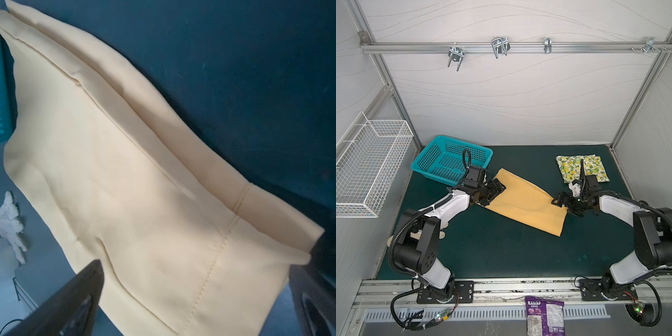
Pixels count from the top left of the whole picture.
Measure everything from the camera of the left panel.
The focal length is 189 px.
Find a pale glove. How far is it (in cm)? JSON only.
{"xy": [9, 226], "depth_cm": 46.9}
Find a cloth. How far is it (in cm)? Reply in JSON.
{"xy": [123, 159], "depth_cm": 14.9}
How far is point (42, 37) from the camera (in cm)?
17.7
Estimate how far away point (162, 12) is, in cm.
12.7
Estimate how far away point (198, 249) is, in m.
0.122
